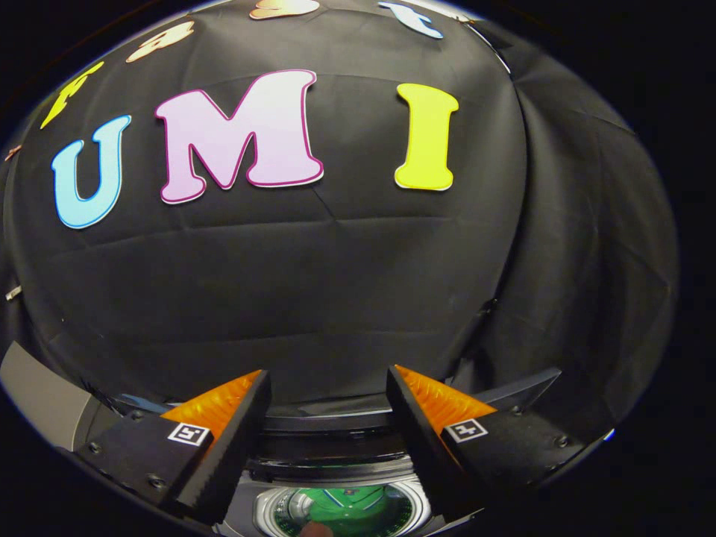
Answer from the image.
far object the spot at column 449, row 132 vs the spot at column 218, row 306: the spot at column 218, row 306
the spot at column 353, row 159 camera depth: 454 millimetres
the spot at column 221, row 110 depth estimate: 327 millimetres
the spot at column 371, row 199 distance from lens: 504 millimetres
